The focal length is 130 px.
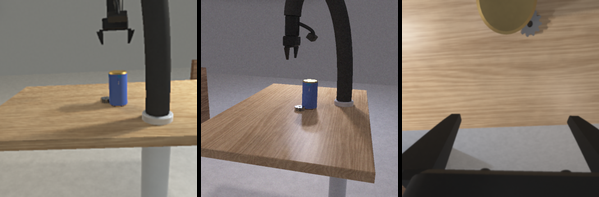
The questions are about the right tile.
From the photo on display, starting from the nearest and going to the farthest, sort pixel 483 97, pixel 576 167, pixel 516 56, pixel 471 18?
1. pixel 471 18
2. pixel 516 56
3. pixel 483 97
4. pixel 576 167

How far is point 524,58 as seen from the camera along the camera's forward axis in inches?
11.40

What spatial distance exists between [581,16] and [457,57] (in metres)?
0.265

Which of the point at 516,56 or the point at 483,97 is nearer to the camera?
the point at 516,56

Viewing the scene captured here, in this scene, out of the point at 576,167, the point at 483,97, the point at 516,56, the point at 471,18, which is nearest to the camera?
the point at 471,18

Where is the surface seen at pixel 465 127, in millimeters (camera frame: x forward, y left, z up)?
(426, 118, -98)

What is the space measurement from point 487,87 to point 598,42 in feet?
0.878

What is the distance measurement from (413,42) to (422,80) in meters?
0.093

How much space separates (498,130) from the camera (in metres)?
1.494

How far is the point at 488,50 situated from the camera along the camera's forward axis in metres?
0.280

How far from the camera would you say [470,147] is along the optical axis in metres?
1.695

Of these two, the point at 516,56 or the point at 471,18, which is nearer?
the point at 471,18

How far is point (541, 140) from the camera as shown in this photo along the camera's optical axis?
1584 millimetres

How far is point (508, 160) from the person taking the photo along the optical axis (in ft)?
6.116

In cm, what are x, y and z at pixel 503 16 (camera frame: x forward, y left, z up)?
(14.1, -0.3, 9.2)

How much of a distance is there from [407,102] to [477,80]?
0.738 ft

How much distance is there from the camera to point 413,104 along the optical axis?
37.3cm

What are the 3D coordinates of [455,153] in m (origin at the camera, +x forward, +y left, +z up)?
(1.785, 0.637, -0.775)

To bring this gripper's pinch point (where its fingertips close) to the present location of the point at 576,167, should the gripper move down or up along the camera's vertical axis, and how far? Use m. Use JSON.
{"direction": "down", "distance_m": 1.041}

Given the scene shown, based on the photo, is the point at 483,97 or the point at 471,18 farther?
the point at 483,97

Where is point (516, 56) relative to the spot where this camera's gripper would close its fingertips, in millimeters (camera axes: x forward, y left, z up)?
(178, -25, 113)

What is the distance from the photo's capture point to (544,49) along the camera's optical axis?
0.277 meters

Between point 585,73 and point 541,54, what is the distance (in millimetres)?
123

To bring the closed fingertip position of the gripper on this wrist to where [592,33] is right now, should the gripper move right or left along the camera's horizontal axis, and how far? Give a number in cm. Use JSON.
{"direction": "right", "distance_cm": 17.6}

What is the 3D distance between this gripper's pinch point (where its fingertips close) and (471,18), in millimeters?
231

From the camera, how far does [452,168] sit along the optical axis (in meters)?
2.033

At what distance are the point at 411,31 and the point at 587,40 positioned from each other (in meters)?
0.366
